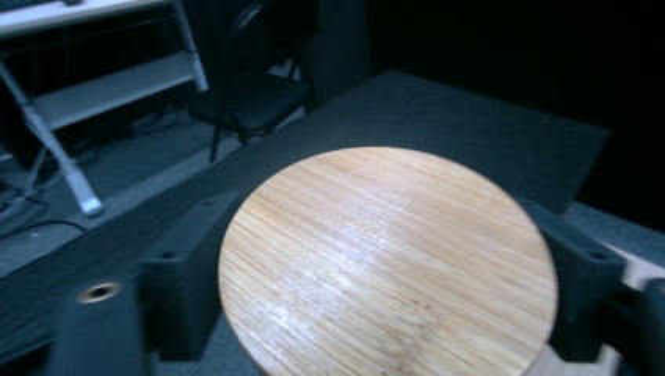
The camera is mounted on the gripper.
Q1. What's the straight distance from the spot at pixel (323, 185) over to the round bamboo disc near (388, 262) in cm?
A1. Measured in 3D, the distance from the spot at pixel (323, 185) to the round bamboo disc near (388, 262) is 2.7 cm.

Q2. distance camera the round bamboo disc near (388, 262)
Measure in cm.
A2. In camera coordinates, the round bamboo disc near (388, 262) has a depth of 7.1 cm.

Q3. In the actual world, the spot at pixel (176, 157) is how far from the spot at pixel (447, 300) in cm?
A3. The real-world distance between the spot at pixel (176, 157) and the spot at pixel (447, 300) is approximately 174.3 cm.

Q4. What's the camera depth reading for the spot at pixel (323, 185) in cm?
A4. The estimated depth of the spot at pixel (323, 185) from the camera is 8.8 cm.

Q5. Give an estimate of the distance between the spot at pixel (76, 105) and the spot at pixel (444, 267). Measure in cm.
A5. The direct distance between the spot at pixel (76, 105) and the spot at pixel (444, 267) works out to 199.8 cm.

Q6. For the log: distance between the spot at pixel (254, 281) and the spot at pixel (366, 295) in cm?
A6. The distance separating the spot at pixel (254, 281) and the spot at pixel (366, 295) is roughly 2.3 cm.

